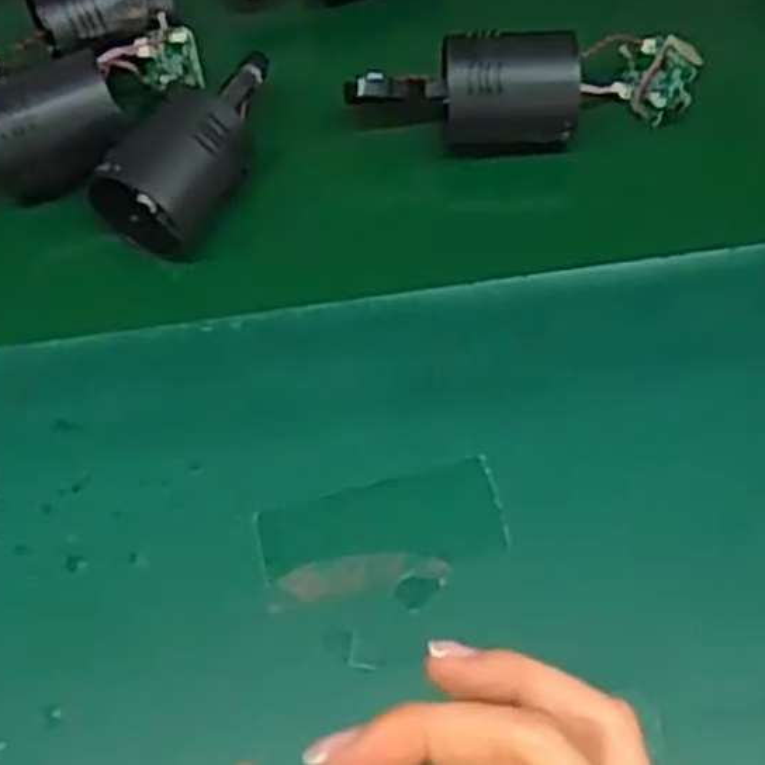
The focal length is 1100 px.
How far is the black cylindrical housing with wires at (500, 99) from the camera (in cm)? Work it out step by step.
Opposite edges: (344, 92), (692, 92)
True span ≈ 17.8 cm
Span in the image = 692 − 344 = 348 px
Depth = focal length × true span / span in the image = 1100 × 17.8 / 348 = 56.3 cm
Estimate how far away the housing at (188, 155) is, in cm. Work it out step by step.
Opposite edges: (257, 51), (130, 240)
True span ≈ 11.3 cm
Span in the image = √((257 − 130)² + (240 − 51)²) = 228 px
Depth = focal length × true span / span in the image = 1100 × 11.3 / 228 = 54.5 cm
